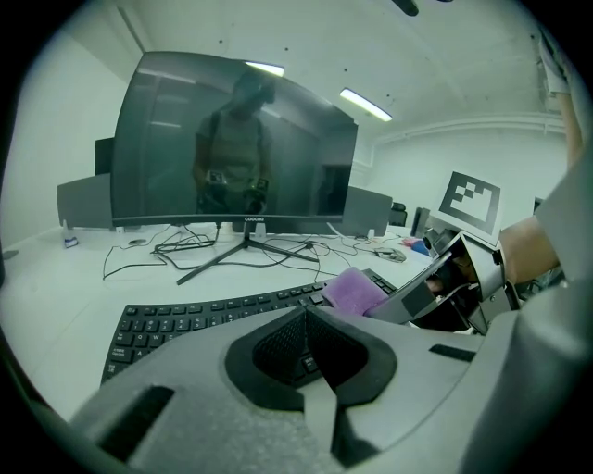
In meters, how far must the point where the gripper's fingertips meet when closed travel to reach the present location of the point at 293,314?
0.02

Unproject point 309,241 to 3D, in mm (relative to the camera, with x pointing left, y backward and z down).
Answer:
(-34, -551, 18)

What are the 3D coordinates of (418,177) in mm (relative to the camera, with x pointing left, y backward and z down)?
(-2631, -2480, -1339)

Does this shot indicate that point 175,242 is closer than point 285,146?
No

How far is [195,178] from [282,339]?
294 millimetres

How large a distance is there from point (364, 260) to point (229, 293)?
394 millimetres

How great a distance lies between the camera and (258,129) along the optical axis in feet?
0.81

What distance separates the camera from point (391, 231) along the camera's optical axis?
1.01 m

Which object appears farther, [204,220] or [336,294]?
[204,220]

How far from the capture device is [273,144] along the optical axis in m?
0.28

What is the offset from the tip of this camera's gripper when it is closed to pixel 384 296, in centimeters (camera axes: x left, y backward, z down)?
(-8.8, -3.0, 1.6)

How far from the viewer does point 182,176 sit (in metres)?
0.20

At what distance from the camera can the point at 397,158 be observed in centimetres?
287.5

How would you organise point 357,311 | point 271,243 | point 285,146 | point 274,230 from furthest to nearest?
point 274,230, point 271,243, point 285,146, point 357,311

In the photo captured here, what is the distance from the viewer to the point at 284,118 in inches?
10.51

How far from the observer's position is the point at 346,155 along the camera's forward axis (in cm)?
40.6

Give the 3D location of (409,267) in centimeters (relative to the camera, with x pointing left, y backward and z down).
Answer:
(-37.2, -41.0, 10.6)

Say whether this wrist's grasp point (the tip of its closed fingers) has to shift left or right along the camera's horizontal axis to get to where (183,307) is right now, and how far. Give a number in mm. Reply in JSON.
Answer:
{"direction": "left", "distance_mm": 150}

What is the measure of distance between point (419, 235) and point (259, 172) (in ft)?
3.82

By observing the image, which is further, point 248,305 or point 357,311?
point 248,305

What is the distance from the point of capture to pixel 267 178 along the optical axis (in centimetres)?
30.0

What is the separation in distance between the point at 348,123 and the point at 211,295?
578mm

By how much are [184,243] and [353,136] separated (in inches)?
25.32

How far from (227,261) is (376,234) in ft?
2.41

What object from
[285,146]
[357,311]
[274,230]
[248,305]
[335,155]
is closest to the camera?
[357,311]

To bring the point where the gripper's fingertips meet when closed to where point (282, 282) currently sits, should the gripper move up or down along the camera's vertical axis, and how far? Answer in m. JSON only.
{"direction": "down", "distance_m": 0.040}

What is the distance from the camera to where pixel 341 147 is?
38.4 cm
